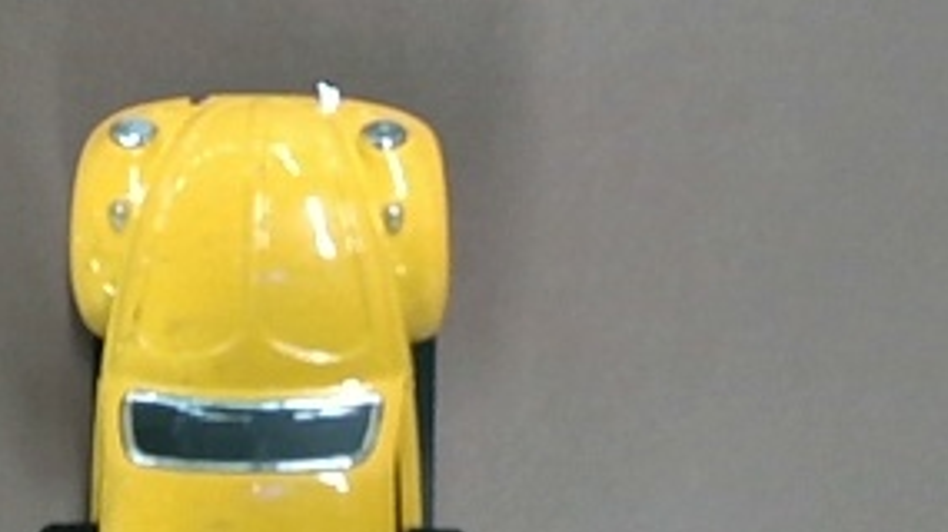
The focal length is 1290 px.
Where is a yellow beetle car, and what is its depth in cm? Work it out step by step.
Position in the image: (257, 237)
Opposite edges: (94, 493), (424, 493)
Span in the image = 424 - 94 = 330 px
Actual span ≈ 3.9 cm
Distance from the camera = focal length · actual span / span in the image = 1290 · 3.9 / 330 = 15.2 cm
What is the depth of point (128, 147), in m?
0.16
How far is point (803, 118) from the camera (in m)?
0.18
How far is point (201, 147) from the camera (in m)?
0.15
